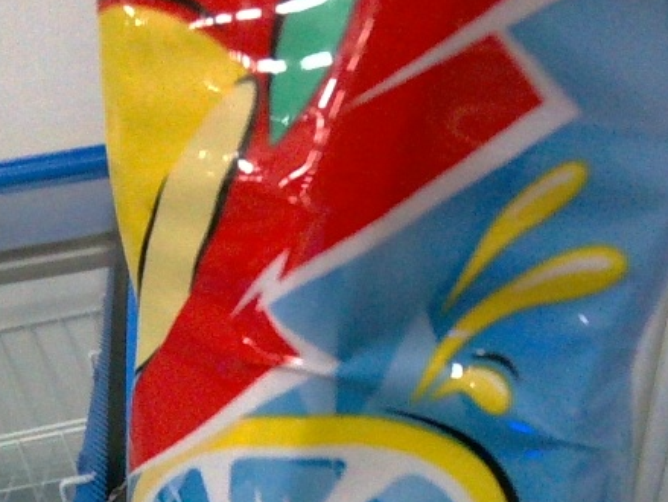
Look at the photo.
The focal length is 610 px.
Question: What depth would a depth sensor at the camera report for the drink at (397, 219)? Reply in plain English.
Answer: Close to 0.062 m.

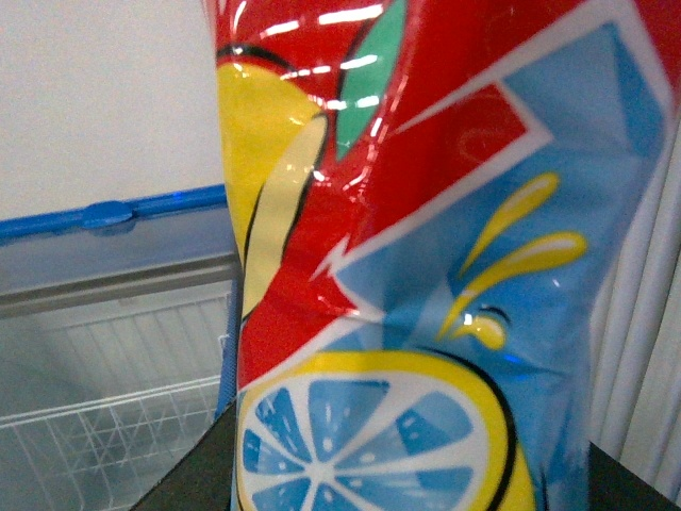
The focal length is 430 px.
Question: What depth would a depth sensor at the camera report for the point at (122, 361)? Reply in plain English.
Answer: Close to 0.800 m.

